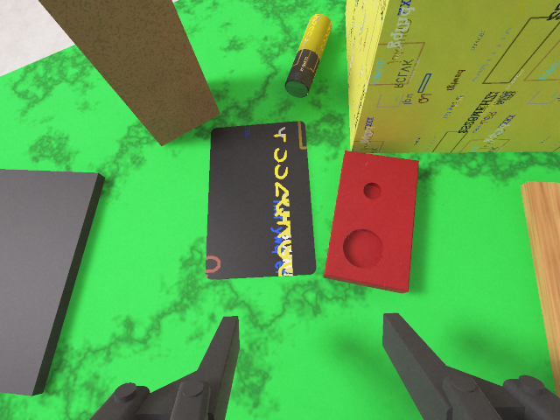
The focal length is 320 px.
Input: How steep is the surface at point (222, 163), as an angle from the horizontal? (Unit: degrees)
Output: 0
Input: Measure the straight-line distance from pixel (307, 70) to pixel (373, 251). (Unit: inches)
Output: 4.1
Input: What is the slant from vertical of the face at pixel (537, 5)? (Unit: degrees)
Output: 0
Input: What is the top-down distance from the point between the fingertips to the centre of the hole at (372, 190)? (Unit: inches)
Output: 2.7
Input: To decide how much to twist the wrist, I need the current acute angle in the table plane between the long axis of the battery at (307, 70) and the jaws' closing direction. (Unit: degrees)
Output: 71
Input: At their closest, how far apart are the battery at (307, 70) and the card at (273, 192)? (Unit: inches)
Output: 0.6
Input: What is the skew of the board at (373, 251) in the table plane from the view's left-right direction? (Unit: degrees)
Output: 78
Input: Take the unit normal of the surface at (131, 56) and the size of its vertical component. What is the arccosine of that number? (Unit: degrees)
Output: 90
